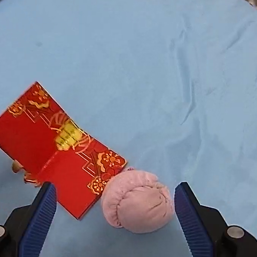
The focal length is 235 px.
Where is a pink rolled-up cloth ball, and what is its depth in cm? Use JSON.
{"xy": [136, 206], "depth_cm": 20.6}
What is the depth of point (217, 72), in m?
0.313
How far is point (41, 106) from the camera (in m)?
0.267
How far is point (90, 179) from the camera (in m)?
0.257
